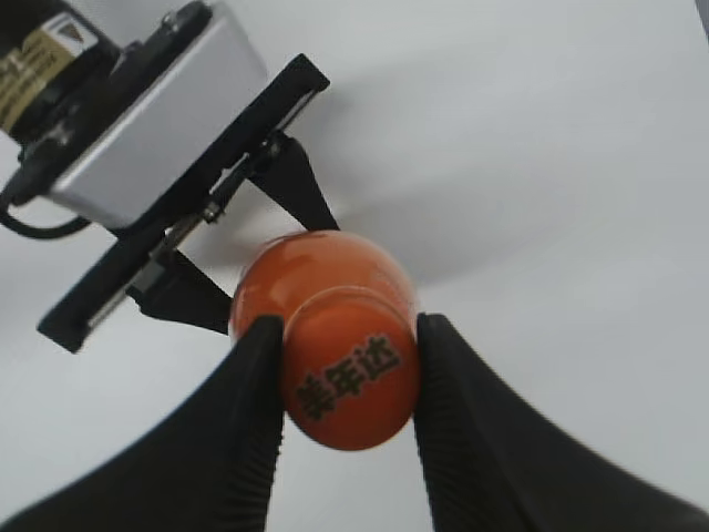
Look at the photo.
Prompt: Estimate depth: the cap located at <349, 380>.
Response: about 0.102 m

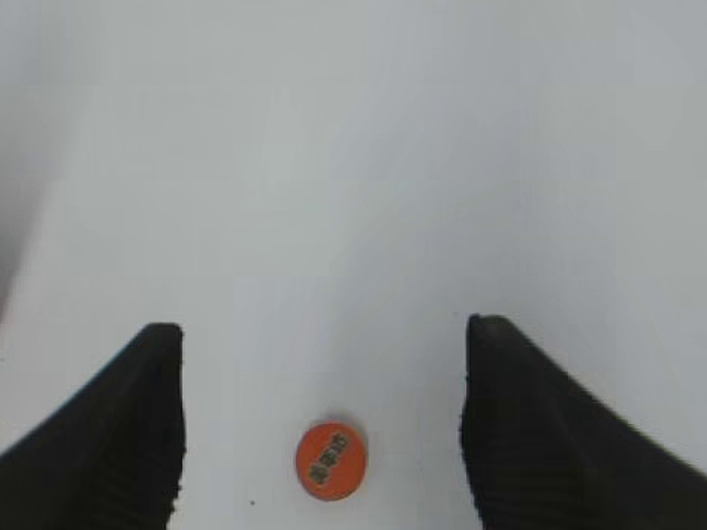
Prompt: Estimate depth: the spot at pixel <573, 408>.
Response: about 0.092 m

